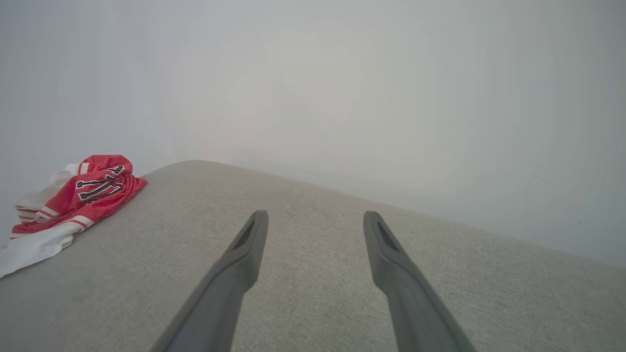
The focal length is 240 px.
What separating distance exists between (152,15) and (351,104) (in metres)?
0.610

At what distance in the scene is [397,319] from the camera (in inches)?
2.89

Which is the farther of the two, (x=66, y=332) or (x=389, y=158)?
(x=389, y=158)

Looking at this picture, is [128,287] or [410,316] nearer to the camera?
[410,316]

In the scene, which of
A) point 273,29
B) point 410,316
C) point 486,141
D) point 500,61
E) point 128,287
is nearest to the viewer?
point 410,316

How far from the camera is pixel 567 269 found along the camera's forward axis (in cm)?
24.0

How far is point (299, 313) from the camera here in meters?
0.218

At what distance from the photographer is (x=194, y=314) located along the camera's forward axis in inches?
2.42

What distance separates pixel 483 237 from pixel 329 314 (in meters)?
0.211

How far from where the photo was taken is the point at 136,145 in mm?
870

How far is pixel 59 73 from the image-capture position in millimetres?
644

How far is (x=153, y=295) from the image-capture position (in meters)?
0.252

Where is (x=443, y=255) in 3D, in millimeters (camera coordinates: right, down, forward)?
(143, 87, 265)

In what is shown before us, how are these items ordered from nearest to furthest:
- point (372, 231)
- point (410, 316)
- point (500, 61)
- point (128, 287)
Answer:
point (410, 316)
point (372, 231)
point (128, 287)
point (500, 61)

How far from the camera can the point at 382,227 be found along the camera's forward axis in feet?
0.318

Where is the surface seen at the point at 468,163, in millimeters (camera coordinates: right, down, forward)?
(271, -22, 418)

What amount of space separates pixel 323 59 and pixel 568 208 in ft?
1.578

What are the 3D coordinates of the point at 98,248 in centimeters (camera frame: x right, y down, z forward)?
(-29.4, 9.9, 32.4)

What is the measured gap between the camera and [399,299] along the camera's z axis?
2.89 inches

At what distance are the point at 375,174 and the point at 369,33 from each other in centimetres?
26.7

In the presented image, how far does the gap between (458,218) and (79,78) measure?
1.061 metres

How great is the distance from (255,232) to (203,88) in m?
0.695

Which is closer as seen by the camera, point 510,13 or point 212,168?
point 510,13
